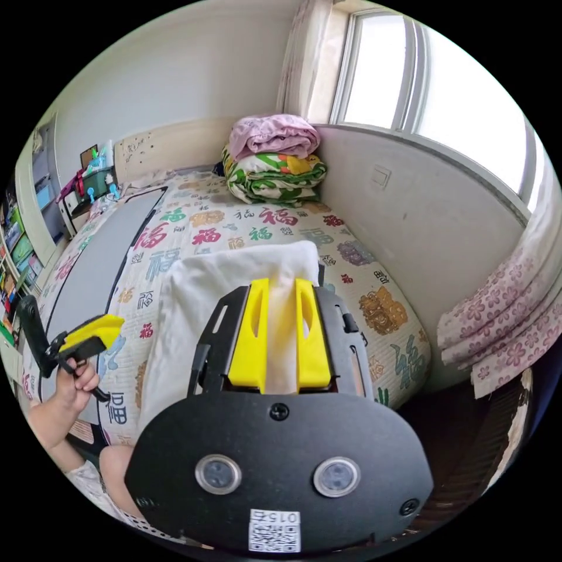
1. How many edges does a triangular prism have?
Nine edges
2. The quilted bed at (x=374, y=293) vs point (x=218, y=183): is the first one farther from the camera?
No.
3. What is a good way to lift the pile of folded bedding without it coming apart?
Support it from underneath
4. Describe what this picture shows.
A black gripper with yellow fingers is held over a bed with a patterned cover and a white cloth, while a person's hand holds a similar black and yellow device on the left.
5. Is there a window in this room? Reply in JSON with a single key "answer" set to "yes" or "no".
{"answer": "yes"}
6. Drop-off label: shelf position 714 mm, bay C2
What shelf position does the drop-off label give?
The label gives a shelf position of 714 mm.
